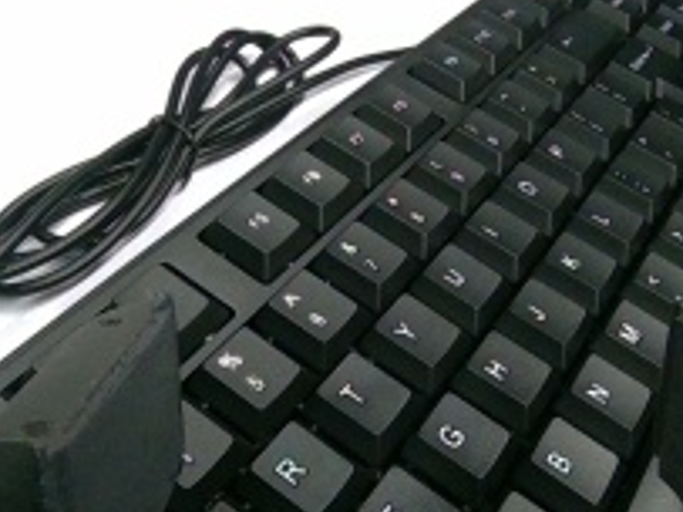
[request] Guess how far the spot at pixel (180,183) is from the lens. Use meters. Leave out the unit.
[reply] 0.193
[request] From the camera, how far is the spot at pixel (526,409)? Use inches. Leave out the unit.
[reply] 5.5
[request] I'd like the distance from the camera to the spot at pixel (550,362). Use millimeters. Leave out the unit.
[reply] 151
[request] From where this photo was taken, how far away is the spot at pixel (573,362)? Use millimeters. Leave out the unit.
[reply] 153
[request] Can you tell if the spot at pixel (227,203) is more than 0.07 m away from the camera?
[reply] Yes.
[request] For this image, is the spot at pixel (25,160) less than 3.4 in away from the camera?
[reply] No.
